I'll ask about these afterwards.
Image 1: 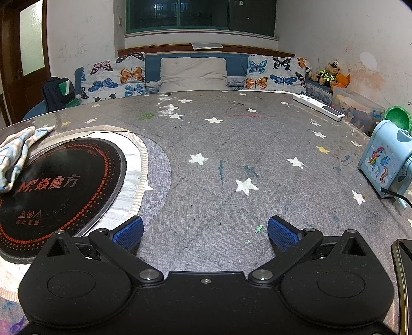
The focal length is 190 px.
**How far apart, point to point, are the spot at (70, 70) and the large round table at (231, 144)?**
about 207.2 cm

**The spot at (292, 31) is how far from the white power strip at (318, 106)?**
about 224.4 cm

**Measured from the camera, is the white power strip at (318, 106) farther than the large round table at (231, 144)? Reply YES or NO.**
YES

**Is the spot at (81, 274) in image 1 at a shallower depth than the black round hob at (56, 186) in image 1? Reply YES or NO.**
YES

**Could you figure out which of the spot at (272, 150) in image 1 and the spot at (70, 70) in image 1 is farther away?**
the spot at (70, 70) in image 1

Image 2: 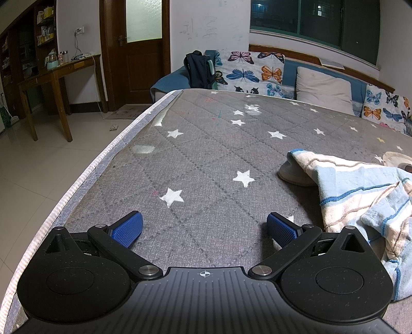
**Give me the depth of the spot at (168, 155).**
about 23.3 cm

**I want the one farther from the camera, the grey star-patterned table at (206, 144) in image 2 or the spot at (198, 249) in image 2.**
the grey star-patterned table at (206, 144) in image 2

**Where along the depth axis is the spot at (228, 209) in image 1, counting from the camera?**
about 16.2 cm

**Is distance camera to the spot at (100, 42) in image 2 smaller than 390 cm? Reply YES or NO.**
YES

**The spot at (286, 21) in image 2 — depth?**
about 171.6 cm

